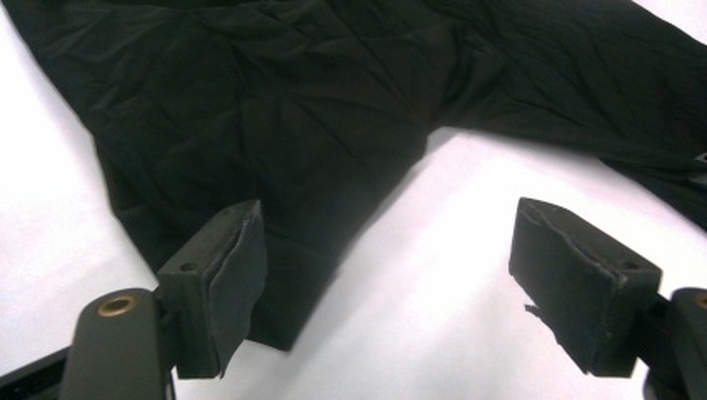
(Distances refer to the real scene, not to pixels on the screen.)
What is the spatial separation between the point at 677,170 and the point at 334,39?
0.22 meters

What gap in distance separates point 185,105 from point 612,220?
21.9 centimetres

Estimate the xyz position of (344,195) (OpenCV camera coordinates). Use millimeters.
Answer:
(-4, -2, 156)

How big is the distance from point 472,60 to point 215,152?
6.41 inches

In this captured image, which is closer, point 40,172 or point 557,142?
point 40,172

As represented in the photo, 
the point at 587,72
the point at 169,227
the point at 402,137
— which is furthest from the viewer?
the point at 587,72

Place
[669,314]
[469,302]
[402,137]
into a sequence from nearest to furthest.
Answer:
[669,314], [469,302], [402,137]

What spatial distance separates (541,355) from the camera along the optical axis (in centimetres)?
14.4

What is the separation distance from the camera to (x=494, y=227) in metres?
0.17

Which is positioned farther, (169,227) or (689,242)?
(689,242)

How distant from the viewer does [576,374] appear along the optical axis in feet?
0.47

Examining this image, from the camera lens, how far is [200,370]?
0.07 metres

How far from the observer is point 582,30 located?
0.27 m

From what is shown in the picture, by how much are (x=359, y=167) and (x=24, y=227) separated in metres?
0.13

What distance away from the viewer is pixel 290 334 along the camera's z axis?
13.1cm

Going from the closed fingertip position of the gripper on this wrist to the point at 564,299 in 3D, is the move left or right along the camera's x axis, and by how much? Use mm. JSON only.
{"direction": "right", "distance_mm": 36}

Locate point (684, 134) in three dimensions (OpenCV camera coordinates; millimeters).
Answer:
(216, -43, 235)

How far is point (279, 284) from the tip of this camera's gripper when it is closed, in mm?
45

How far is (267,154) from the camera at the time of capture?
0.16 metres

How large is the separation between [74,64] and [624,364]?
22.9 centimetres

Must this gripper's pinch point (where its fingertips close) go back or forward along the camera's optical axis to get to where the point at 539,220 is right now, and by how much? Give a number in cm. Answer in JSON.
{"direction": "back", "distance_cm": 2.6}

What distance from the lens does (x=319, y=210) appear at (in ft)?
0.49

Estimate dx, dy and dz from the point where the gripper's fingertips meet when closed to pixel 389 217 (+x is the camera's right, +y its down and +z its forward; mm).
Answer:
(6, 0, 49)

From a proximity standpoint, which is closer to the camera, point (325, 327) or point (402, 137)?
point (325, 327)

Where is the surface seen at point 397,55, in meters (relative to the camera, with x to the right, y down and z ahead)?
(0.025, -0.083, 0.209)

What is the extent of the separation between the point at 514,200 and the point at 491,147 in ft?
0.11

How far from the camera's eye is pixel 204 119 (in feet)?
0.54
